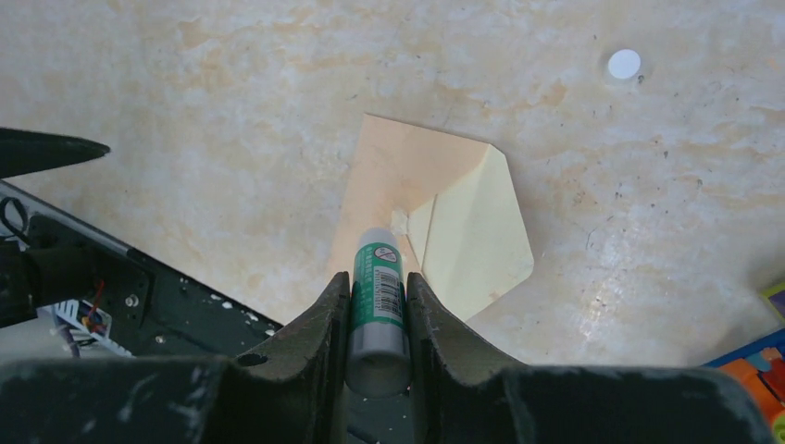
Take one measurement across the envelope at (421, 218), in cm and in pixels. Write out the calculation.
Actual span ≈ 16.3 cm
Edges: (344, 199), (529, 245)
Apparent span = √((529 - 344)² + (245 - 199)²) = 191 px
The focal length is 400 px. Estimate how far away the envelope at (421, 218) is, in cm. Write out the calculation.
Distance = focal length × actual span / apparent span = 400 × 16.3 / 191 = 34.1 cm
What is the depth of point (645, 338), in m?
0.30
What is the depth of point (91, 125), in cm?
45.5
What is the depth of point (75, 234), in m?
0.47
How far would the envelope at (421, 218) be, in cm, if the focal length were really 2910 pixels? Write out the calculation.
Distance = focal length × actual span / apparent span = 2910 × 16.3 / 191 = 248.3 cm
